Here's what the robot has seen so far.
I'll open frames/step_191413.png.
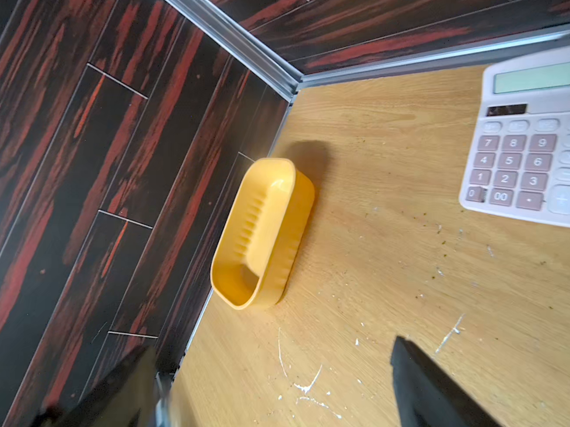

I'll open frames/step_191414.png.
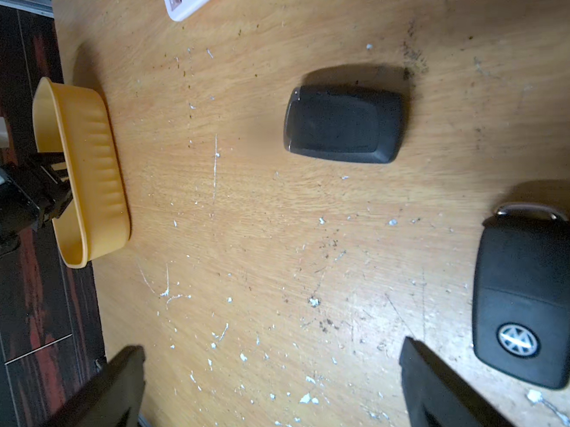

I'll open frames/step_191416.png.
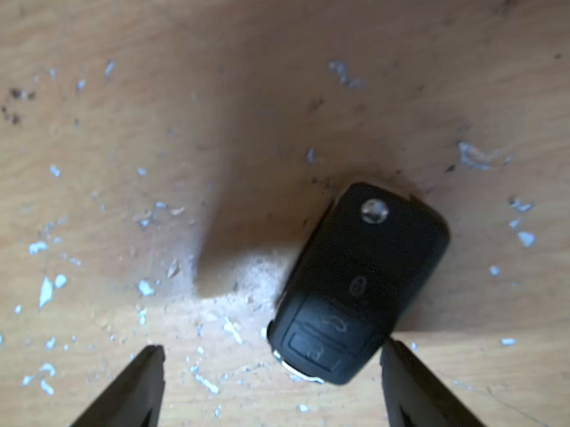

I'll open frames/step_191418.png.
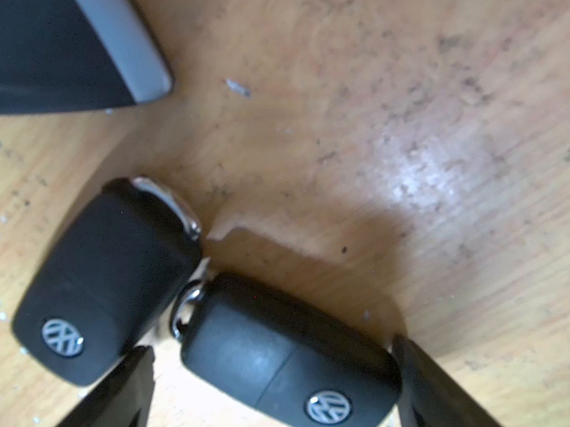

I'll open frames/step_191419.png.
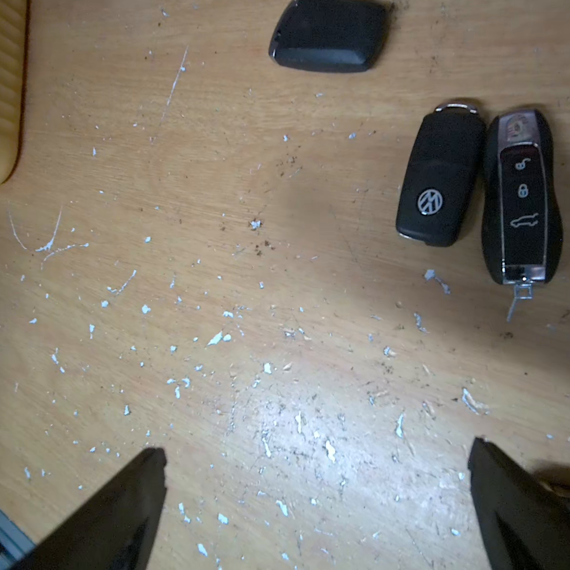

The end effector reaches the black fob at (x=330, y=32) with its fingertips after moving 1.0 centimeters right, 12.4 centimeters up and 16.7 centimeters forward.
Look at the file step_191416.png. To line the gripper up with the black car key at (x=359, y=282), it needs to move 2.6 centimeters right.
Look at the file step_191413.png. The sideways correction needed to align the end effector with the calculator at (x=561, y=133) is 26.2 centimeters right.
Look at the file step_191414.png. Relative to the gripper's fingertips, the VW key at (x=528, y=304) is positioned 10.1 centimeters right, 0.1 centimeters up and 2.1 centimeters forward.
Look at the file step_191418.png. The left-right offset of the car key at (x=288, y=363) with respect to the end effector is 0.6 centimeters right.
